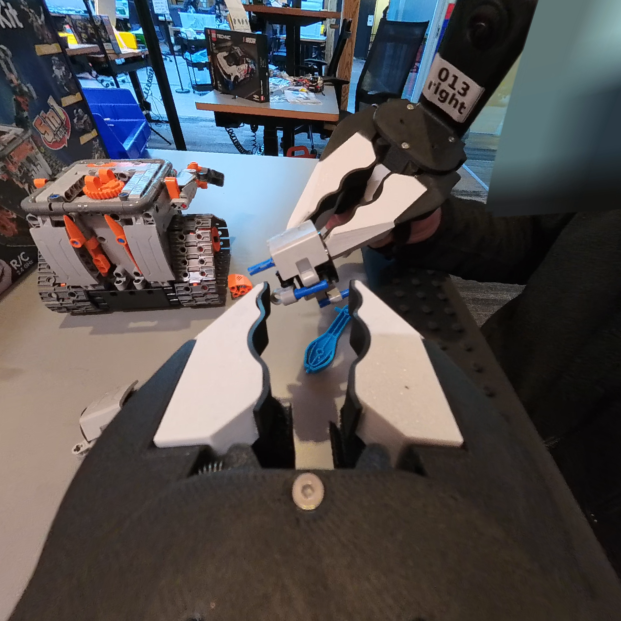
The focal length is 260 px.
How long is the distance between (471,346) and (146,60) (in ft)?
13.181

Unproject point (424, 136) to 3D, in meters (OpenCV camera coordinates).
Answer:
(0.084, -0.128, 0.191)

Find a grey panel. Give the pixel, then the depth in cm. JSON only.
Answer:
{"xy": [101, 413], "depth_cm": 16.3}

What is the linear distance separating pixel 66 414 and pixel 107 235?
0.474ft

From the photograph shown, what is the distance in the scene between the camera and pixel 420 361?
0.273 ft

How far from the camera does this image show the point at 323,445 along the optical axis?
0.642 ft

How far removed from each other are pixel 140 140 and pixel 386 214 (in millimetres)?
572

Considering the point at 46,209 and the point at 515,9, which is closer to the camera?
the point at 515,9

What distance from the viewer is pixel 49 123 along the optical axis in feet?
1.027

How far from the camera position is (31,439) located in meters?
0.187

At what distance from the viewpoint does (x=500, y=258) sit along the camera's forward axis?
0.307 m

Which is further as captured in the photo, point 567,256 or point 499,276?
point 499,276

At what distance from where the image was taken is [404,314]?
264 mm

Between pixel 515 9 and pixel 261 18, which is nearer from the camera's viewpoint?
pixel 515 9

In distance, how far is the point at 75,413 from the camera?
201 mm

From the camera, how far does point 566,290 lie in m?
0.216

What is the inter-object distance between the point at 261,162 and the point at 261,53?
119.0 cm

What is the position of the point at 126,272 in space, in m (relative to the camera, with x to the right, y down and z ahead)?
(-0.173, -0.036, 0.244)
